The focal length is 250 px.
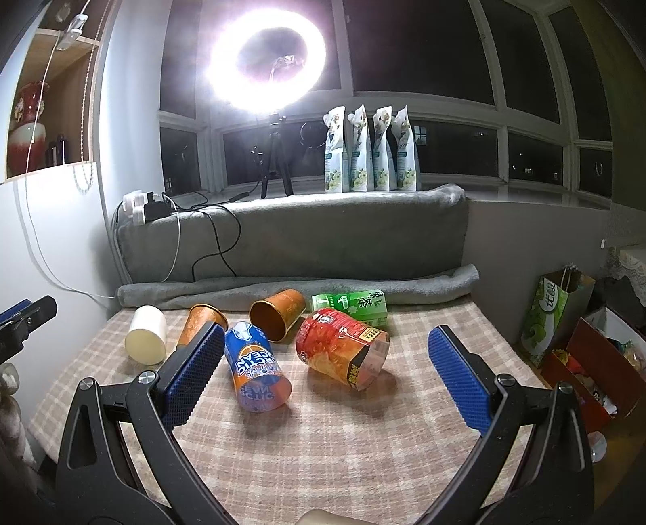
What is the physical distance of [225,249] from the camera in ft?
1.579

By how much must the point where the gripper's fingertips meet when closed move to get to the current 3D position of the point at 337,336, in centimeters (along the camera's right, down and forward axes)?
(1.3, 5.5, 14.3)

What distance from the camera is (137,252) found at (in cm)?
49.4

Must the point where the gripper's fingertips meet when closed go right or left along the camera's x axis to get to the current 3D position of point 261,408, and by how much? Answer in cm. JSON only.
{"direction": "left", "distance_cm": 7.6}

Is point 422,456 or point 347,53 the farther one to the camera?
point 347,53

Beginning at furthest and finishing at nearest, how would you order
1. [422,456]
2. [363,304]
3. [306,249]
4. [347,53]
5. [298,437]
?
[347,53] > [306,249] > [363,304] > [298,437] > [422,456]

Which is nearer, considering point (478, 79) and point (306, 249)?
point (306, 249)

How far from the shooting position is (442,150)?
3.673 ft

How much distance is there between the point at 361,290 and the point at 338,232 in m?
0.116

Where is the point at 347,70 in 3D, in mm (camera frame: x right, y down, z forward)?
(107, -899, 964)

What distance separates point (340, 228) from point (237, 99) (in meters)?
0.383

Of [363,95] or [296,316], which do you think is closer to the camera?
[296,316]

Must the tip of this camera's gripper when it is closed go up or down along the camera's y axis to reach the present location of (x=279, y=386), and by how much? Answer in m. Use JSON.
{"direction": "down", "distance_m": 0.111}

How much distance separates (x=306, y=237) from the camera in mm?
469

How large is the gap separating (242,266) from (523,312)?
74.5 cm

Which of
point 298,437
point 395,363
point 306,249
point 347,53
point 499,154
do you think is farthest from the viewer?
point 499,154

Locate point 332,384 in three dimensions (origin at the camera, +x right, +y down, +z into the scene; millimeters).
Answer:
(9, 165, 290)

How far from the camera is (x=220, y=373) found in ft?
1.020

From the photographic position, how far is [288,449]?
0.199 m

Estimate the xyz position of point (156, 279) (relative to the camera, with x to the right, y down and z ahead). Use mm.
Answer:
(-423, 61, 518)

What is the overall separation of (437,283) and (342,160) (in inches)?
14.22

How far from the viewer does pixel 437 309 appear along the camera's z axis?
414 mm

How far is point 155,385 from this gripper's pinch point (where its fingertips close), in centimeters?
9.0

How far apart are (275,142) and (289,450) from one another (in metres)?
0.551

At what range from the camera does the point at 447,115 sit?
3.351 feet

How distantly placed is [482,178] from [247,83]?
124.5 cm

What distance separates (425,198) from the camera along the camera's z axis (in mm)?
442
